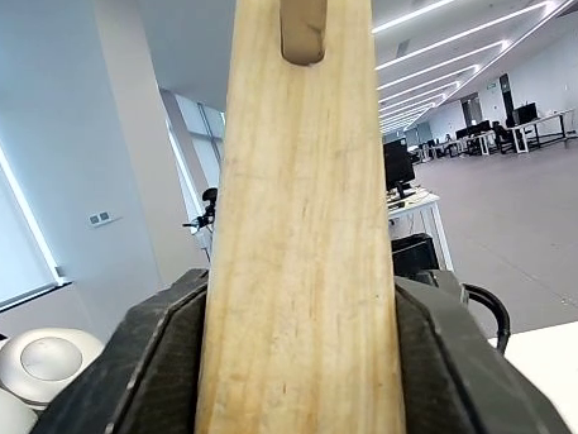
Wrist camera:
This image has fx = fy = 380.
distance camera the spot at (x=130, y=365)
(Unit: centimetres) 5.8 centimetres
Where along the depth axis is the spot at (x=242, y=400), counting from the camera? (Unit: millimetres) 70 millimetres
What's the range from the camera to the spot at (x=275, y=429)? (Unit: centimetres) 6.7 centimetres
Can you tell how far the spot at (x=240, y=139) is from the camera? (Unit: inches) 3.8 inches
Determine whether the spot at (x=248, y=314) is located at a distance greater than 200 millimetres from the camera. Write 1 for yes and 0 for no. 0
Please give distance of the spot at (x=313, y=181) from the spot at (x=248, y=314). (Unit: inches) 1.4 inches
